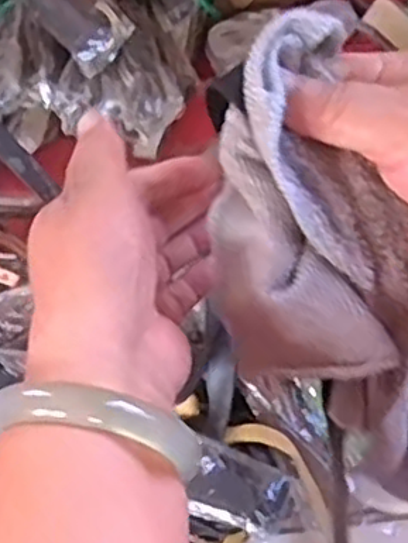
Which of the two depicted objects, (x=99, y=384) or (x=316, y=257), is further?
(x=316, y=257)

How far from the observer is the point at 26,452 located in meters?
0.257

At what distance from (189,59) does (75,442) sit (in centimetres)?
75.3

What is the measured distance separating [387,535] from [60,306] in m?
0.497

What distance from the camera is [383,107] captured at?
295 millimetres

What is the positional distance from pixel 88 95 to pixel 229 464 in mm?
403

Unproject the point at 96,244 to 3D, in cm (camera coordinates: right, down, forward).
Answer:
(-3.7, -0.9, 29.6)

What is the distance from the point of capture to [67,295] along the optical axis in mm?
289

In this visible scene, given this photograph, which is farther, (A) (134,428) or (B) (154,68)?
(B) (154,68)

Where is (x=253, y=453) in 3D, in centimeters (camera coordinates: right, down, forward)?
(4.1, 15.0, 68.1)

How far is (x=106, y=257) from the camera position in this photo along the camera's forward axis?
293 millimetres

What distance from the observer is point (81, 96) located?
851 mm

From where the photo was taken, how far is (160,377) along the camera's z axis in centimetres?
29.5

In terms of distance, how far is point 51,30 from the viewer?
89.3 cm

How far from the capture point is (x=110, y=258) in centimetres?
29.3

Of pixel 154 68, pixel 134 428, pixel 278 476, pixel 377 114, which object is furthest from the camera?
pixel 154 68

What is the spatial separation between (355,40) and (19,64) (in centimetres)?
38.0

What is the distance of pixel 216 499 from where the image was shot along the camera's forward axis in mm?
647

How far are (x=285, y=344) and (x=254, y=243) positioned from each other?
4.3cm

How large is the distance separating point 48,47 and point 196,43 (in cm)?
17.2

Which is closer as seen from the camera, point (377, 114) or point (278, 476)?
point (377, 114)

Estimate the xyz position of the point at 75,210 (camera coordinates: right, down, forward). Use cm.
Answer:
(-4.6, -2.1, 30.6)

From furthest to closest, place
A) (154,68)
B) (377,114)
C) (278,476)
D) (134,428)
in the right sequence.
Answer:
1. (154,68)
2. (278,476)
3. (377,114)
4. (134,428)
